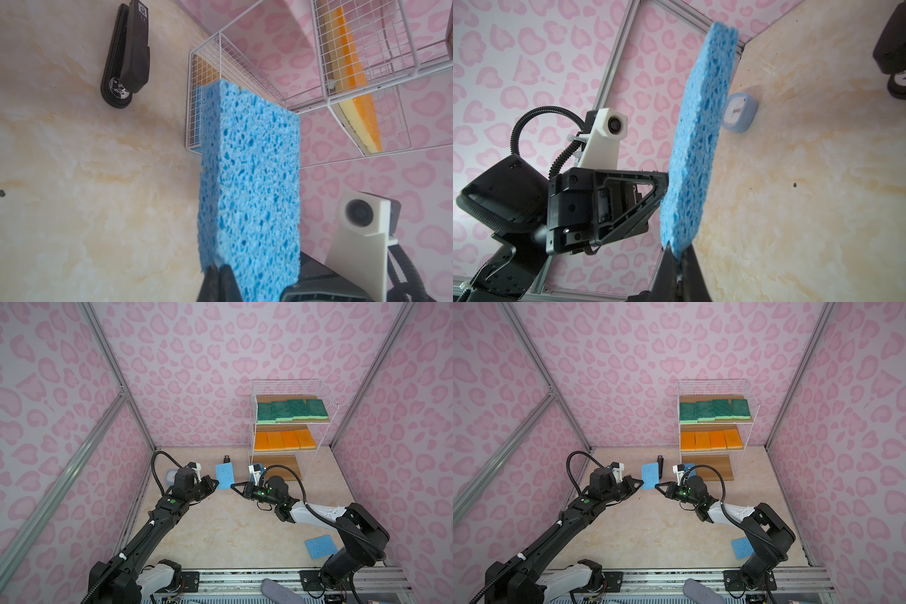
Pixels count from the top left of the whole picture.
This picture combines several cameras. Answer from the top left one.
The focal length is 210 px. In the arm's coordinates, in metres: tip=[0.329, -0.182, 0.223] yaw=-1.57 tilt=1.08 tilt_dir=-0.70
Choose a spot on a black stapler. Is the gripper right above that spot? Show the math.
Black stapler: pixel (127, 54)
Where the gripper would land: (63, 246)
Offset right in the image ≈ 0.018 m
Offset up in the image ≈ 0.218 m
Image right, in the arm's axes = (cos(yaw), sin(yaw)) = (cos(-1.57), sin(-1.57)) = (0.001, -1.000)
Image up, in the arm's axes = (-sin(yaw), cos(yaw)) = (1.000, 0.001)
Move = offset right × image right + offset up × image up = 0.018 × (0.001, -1.000) + 0.218 × (1.000, 0.001) = (0.218, -0.018) m
Target = tip + move = (0.329, -0.182) + (0.218, -0.018) = (0.547, -0.200) m
Distance to move = √(0.218² + (-0.018)²) = 0.219 m
Lined up (within 0.02 m)? 0.219 ≥ 0.02, so no
